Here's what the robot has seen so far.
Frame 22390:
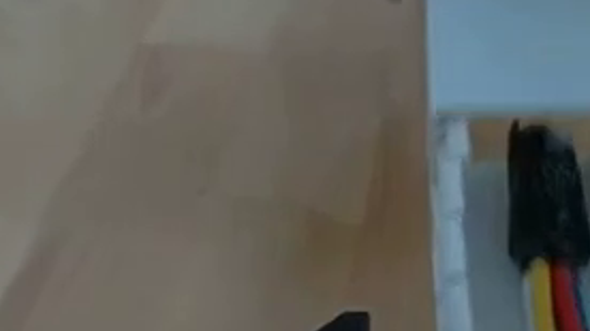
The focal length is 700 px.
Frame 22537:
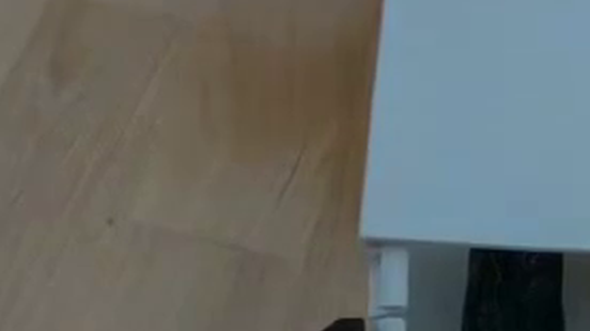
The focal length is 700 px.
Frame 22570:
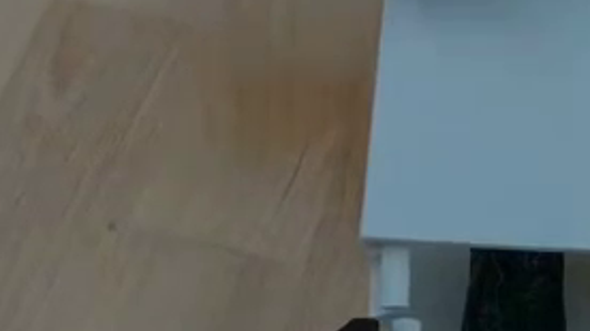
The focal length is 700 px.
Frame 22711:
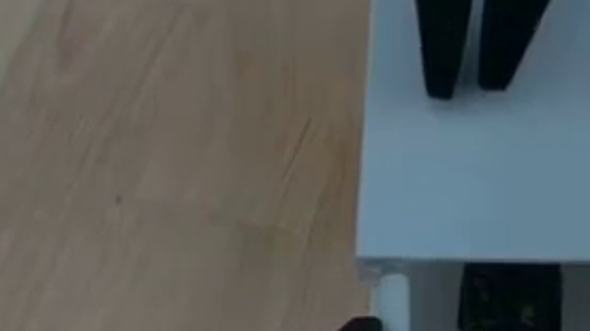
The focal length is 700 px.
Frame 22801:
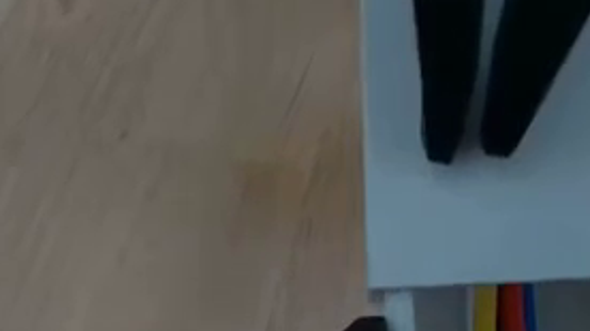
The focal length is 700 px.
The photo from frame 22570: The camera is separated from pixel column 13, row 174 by 18.1 centimeters.
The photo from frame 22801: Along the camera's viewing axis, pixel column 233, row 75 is 18.1 centimeters out.
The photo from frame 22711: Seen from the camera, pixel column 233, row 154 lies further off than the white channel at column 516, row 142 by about 6.6 centimeters.
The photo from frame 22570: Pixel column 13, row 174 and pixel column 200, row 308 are 5.8 centimeters apart.
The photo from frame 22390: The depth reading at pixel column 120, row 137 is 22.2 centimeters.
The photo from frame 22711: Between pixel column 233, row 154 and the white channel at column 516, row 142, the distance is 8.2 centimeters.
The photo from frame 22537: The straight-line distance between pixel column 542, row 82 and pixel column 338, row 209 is 6.4 centimeters.
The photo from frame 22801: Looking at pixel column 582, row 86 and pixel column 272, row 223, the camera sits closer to pixel column 582, row 86.
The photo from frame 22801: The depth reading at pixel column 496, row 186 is 10.6 centimeters.
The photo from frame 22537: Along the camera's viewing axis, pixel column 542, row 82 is 11.3 centimeters out.
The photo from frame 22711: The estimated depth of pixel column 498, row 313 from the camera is 11.6 centimeters.
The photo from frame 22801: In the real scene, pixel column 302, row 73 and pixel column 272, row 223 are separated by 4.0 centimeters, point to point.
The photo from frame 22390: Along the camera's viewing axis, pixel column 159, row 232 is 19.7 centimeters out.
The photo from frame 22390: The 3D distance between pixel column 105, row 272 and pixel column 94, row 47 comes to 9.0 centimeters.
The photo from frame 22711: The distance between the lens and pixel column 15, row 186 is 18.0 centimeters.
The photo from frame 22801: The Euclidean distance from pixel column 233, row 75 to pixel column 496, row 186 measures 9.1 centimeters.
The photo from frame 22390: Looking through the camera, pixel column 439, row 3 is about 16.8 centimeters away.
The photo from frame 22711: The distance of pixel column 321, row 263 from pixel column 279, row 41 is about 6.1 centimeters.
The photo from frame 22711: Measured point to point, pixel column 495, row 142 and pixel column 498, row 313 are 3.0 centimeters apart.
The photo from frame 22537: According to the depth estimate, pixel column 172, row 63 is 18.9 centimeters from the camera.
